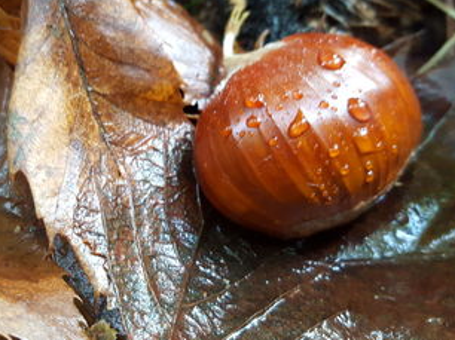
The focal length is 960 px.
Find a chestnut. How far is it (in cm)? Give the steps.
Pixel: (305, 134)
Edges: (204, 190), (406, 80)
Apparent span = √((406 − 204)² + (190 − 80)²) = 230 px
Physical span ≈ 2.8 cm
Depth = focal length × physical span / apparent span = 960 × 2.8 / 230 = 11.7 cm
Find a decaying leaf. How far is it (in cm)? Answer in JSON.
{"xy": [107, 143], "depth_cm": 12.0}
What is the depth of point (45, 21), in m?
0.12
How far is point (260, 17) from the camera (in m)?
0.15
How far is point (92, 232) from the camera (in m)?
0.12
